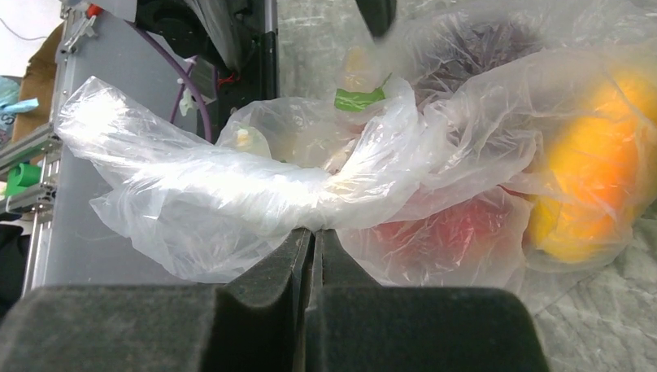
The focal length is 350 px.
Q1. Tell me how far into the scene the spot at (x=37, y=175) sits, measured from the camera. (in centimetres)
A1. Approximately 70.7 centimetres.

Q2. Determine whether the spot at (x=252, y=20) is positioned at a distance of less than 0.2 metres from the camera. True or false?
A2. False.

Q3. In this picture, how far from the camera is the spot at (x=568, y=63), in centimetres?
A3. Approximately 20.4 centimetres.

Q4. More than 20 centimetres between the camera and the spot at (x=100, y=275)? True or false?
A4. True.

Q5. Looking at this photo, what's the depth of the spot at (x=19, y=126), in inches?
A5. Approximately 40.9 inches.

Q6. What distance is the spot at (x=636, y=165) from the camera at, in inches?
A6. Approximately 7.3 inches.

